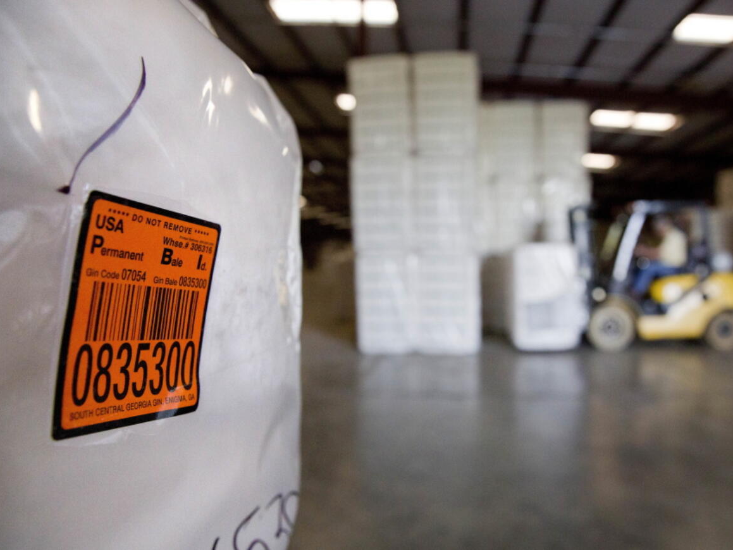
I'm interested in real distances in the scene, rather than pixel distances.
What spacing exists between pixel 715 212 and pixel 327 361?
10.1 m

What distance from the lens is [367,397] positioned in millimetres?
3438

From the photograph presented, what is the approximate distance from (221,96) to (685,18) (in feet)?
26.2

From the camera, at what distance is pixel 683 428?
107 inches

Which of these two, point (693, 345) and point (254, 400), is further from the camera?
point (693, 345)

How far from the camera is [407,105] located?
495 centimetres

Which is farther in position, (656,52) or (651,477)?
(656,52)

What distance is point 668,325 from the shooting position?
17.4 feet

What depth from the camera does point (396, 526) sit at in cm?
171

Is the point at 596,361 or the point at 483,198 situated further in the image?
the point at 483,198

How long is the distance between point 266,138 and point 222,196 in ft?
0.71

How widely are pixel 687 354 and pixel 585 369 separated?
1622 millimetres

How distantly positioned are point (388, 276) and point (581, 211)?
2.45m

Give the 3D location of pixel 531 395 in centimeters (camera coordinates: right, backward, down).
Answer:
(124, -345, 90)

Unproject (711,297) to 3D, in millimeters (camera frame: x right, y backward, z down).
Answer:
(3984, -5282, 262)

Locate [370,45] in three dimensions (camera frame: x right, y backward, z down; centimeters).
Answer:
(7, -765, -377)

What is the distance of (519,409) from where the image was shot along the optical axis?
10.2 feet

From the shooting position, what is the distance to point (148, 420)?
66 cm

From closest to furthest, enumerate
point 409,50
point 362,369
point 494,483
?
point 494,483
point 362,369
point 409,50

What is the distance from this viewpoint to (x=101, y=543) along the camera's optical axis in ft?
1.95

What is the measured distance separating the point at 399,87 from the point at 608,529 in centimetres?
440

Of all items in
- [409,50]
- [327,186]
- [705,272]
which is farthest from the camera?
[327,186]

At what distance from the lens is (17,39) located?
0.48 m
